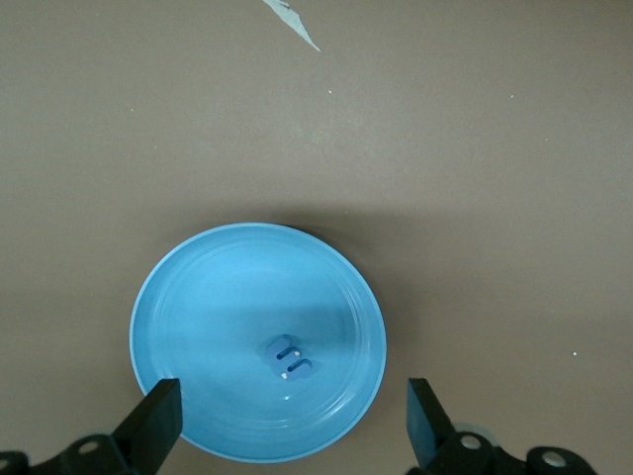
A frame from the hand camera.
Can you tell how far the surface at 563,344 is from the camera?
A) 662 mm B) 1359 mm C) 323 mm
C)
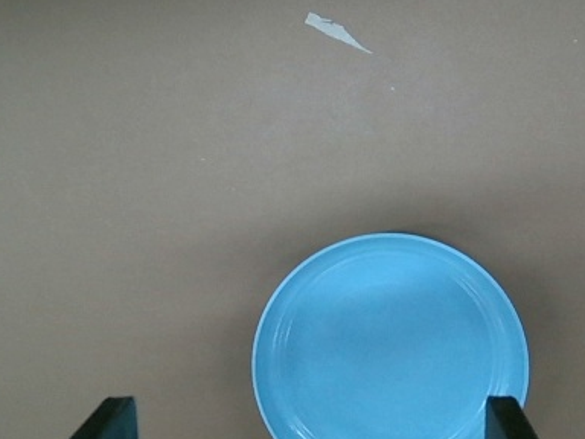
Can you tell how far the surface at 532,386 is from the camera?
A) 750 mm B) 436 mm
B)
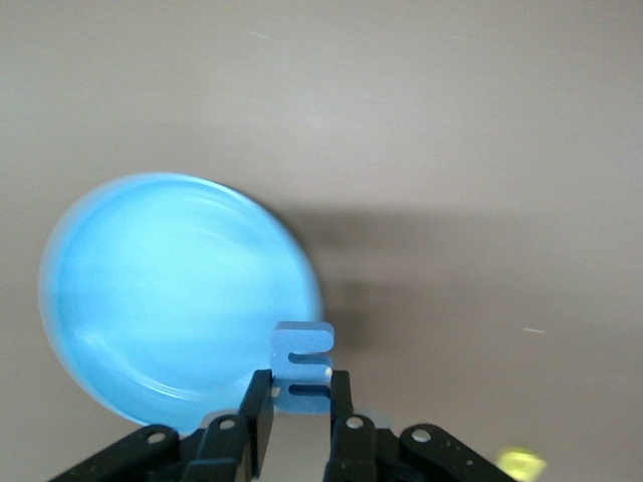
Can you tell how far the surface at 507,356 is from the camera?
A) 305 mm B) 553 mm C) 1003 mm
A)
